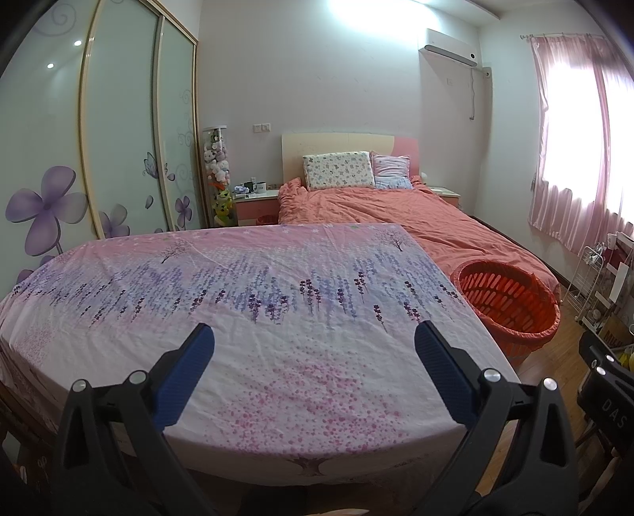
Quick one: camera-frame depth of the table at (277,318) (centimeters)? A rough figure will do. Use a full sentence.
The distance between the lens and the table at (277,318) is 34 cm.
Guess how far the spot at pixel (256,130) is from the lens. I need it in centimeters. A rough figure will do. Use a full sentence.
Measured from the camera, the spot at pixel (256,130) is 210 cm away.
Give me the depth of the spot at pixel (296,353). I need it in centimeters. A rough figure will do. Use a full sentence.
From where the picture was taken, the spot at pixel (296,353) is about 28 cm away.
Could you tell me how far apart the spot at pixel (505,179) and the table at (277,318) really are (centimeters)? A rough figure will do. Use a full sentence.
The distance of the spot at pixel (505,179) from the table at (277,318) is about 314 cm.
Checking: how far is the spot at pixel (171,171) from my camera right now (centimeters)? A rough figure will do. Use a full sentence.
The spot at pixel (171,171) sits 155 cm from the camera.
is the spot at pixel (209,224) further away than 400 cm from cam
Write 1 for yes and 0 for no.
0
